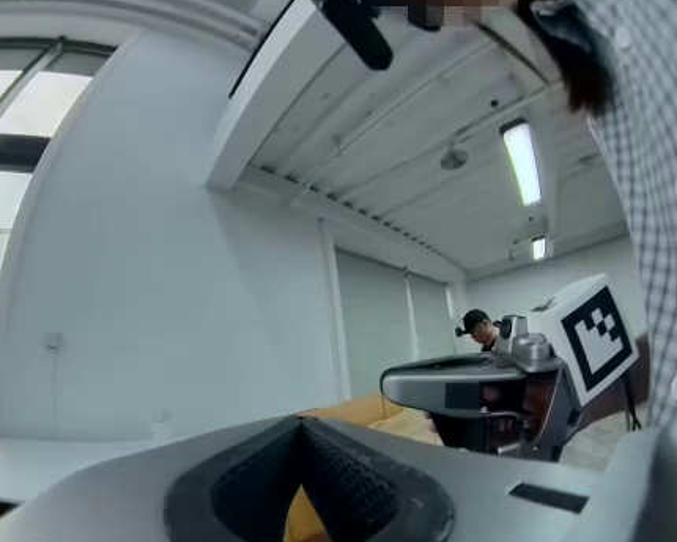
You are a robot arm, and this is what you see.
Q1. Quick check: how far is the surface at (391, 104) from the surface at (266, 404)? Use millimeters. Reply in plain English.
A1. The distance from the surface at (391, 104) to the surface at (266, 404) is 2126 mm.

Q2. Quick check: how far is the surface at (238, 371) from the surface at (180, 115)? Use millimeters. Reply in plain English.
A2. The distance from the surface at (238, 371) to the surface at (180, 115) is 2037 mm.

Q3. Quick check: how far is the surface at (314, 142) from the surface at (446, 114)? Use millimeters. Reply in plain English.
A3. The distance from the surface at (314, 142) to the surface at (446, 114) is 965 mm.

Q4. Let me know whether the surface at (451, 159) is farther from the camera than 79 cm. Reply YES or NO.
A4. YES

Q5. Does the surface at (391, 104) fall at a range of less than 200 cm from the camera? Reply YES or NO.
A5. YES

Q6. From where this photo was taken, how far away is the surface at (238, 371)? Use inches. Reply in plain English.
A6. The z-distance from the camera to the surface at (238, 371) is 50.4 in.

